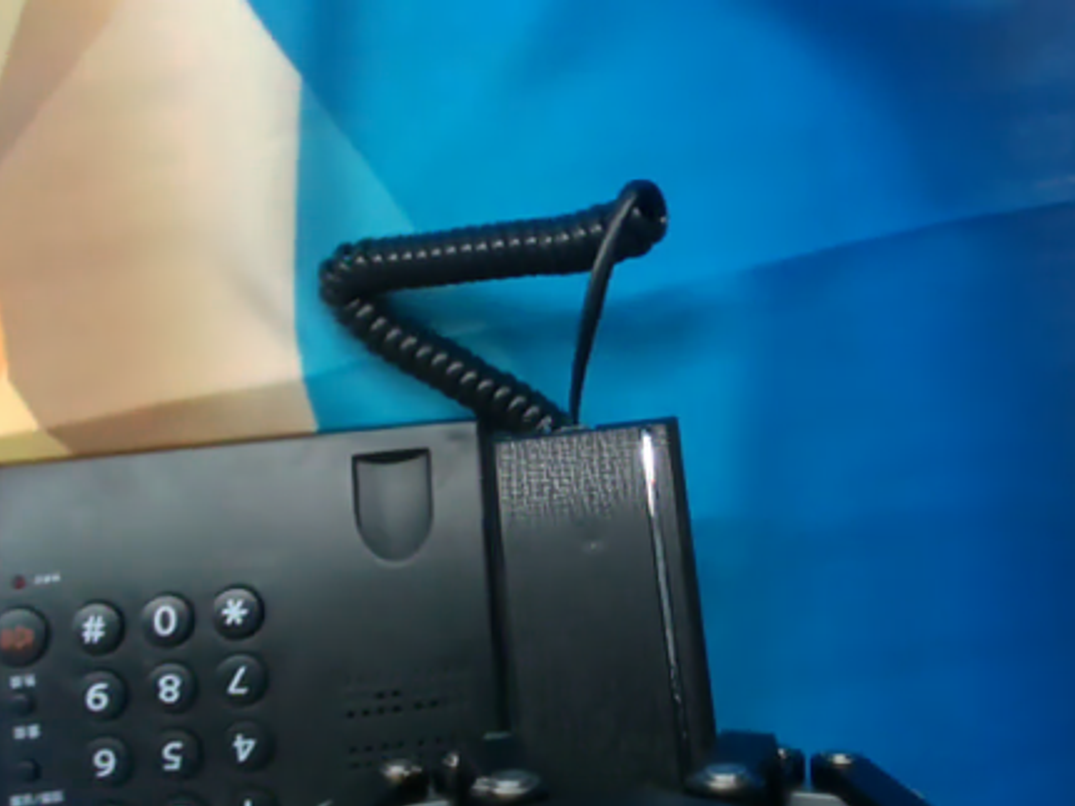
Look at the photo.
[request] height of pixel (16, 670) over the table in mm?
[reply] 20
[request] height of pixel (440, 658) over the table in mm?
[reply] 26
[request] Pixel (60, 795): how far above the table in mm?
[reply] 27
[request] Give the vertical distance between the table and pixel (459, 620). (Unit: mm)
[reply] 23
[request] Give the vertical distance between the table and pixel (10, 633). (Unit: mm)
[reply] 18
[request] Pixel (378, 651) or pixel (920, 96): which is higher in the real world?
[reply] pixel (378, 651)
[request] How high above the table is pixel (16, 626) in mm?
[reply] 18
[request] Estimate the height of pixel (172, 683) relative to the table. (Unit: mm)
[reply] 26
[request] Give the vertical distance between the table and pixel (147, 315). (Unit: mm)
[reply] 0
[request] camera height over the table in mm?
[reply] 322
